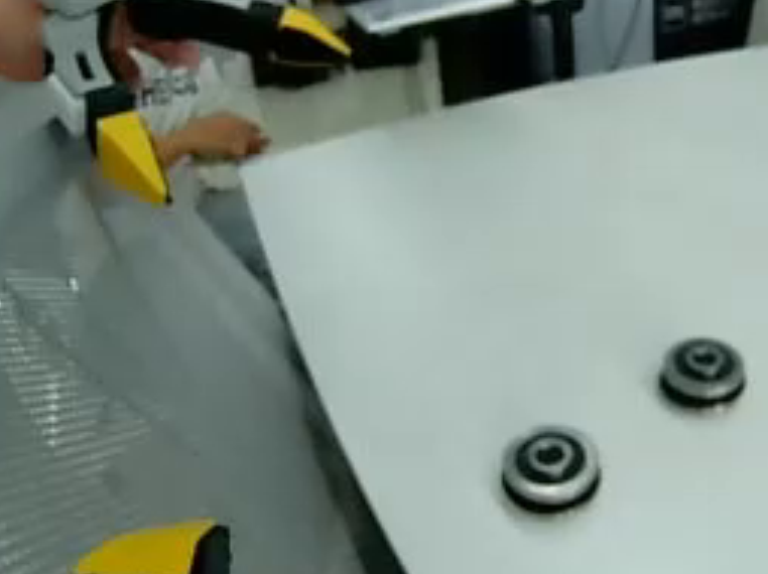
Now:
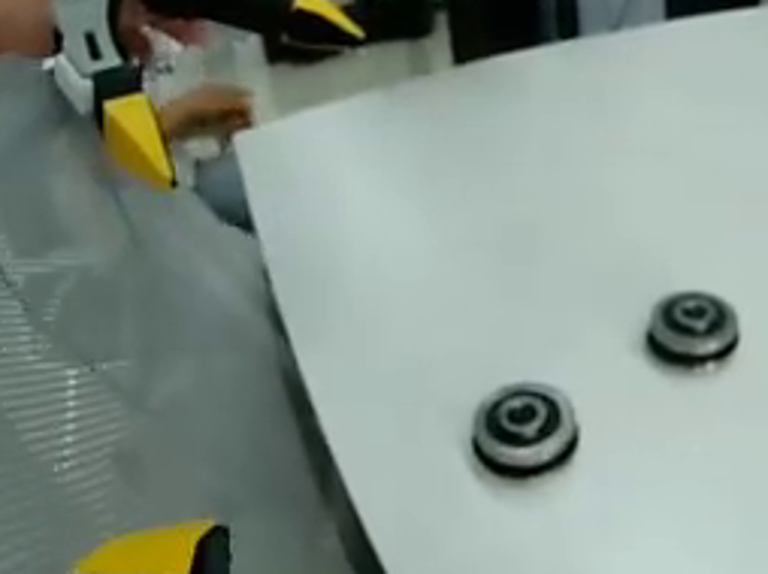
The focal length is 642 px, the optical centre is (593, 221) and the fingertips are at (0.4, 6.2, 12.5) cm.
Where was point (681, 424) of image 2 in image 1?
[696, 464]
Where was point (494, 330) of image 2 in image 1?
[508, 372]
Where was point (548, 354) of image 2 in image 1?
[565, 396]
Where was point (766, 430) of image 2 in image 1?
out of view
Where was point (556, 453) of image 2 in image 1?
[580, 491]
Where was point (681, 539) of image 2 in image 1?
[699, 572]
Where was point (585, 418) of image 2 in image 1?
[606, 458]
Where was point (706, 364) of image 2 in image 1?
[715, 406]
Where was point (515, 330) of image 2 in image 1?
[528, 372]
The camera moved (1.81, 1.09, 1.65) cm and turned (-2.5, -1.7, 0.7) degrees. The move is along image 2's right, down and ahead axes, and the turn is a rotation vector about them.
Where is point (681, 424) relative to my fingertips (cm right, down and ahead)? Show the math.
In image 1: (696, 464)
Lens distortion: noticeable, but triangulation still works here
With the camera's turn undone = (696, 464) rotated by (2.5, 1.7, -0.7) degrees = (717, 432)
Shift in x = 717 − 681 = 36 px
Pixels from centre = 717 − 593 = 124 px
Depth = (focal length × move right − pixels from centre × move ahead) ÷ shift = (642 × 1.81 − 124 × 1.65) ÷ 36 = (1162.02 − 204.6) ÷ 36 = 957.42 ÷ 36 = 26.6 cm
Right of the camera ≈ 3.8 cm
Down from the camera ≈ 8.7 cm
Offset = (right, down, depth) − fingertips = (3.8, 8.7, 26.6) − (0.4, 6.2, 12.5) = (3.4, 2.5, 14.1) cm
Between the fingers? no
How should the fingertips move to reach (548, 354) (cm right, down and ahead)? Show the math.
In image 1: (565, 396)
Lens distortion: small
With the camera's turn undone = (565, 396) rotated by (2.5, 1.7, -0.7) degrees = (586, 366)
Shift in x = 586 − 548 = 38 px
Pixels from centre = 586 − 593 = -7 px
Depth = (focal length × move right − pixels from centre × move ahead) ÷ shift = (642 × 1.81 − (-7) × 1.65) ÷ 38 = (1162.02 − (-11.55)) ÷ 38 = 1173.57 ÷ 38 = 30.9 cm
Right of the camera = (x − centre x) × depth ÷ focal length = (548 − 593) × 30.9 ÷ 642 = -2.2 cm
Down from the camera = (y − centre y) × depth ÷ focal length = (354 − 221) × 30.9 ÷ 642 = 6.4 cm
Offset = (right, down, depth) − fingertips = (-2.2, 6.4, 30.9) − (0.4, 6.2, 12.5) = (-2.6, 0.2, 18.4) cm
Between the fingers? no
